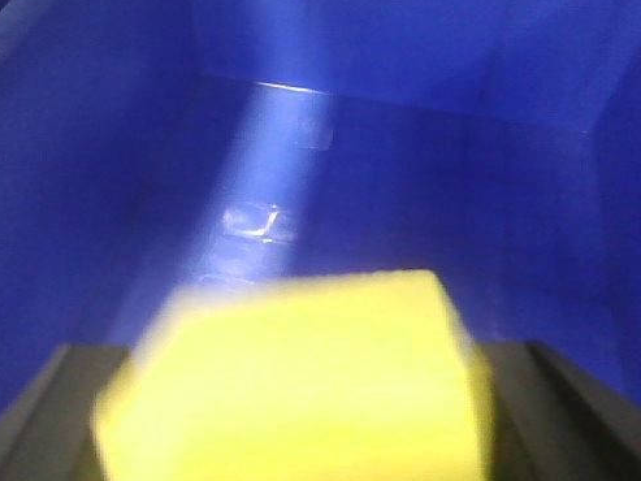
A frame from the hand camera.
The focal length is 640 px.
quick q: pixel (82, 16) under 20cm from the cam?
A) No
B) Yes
A
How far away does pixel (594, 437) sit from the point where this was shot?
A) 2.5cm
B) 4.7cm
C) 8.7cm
C
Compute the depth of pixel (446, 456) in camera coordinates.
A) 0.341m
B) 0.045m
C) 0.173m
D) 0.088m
D
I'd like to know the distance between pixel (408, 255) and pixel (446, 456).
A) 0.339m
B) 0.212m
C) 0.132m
A
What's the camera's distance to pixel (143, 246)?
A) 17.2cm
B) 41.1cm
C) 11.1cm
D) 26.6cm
B
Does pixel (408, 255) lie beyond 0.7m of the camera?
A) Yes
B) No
B
